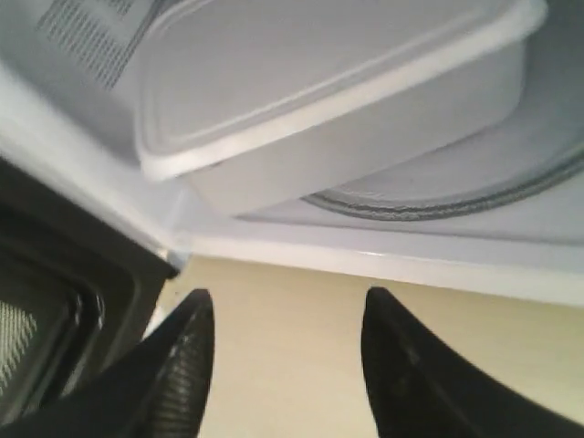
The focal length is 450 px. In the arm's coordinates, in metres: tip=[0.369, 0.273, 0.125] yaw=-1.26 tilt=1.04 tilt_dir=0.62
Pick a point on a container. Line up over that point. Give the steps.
Container: pixel (319, 101)
Going straight down, the gripper lands at: (385, 392)
Error right in the image ≈ 0.004 m
Error up in the image ≈ 0.098 m
Image right, in the arm's axes = (cos(yaw), sin(yaw)) = (cos(-1.26), sin(-1.26)) = (0.306, -0.952)
Image up, in the arm's axes = (-sin(yaw), cos(yaw)) = (0.952, 0.306)
Move = error right × image right + error up × image up = 0.004 × (0.306, -0.952) + 0.098 × (0.952, 0.306) = (0.095, 0.026) m
Target = tip + move = (0.369, 0.273) + (0.095, 0.026) = (0.464, 0.299) m
Length of the move = √(0.095² + 0.026²) = 0.098 m
Already lined up (within 0.02 m)? 0.098 ≥ 0.02, so no
